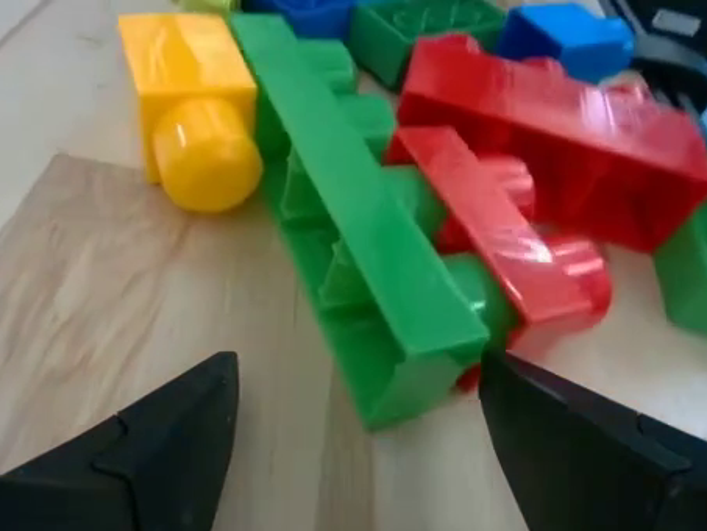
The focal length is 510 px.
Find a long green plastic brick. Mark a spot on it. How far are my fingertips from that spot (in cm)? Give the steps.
Where the fingertips would meet: at (368, 374), depth ~ 11.0 cm
Long green plastic brick: at (406, 333), depth ~ 9.1 cm
Ahead = object depth - fingertip depth = 9.1 - 11.0 = -1.9 cm
Right of the fingertips ~ 0.5 cm
Down from the fingertips ~ -1.1 cm
Total distance = sqrt(ahead**2 + right**2 + down**2) = sqrt((-1.9)**2 + 0.5**2 + (-1.1)**2) = 2.3 cm
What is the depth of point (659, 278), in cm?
16.1
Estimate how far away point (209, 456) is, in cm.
8.4
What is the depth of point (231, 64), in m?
0.135
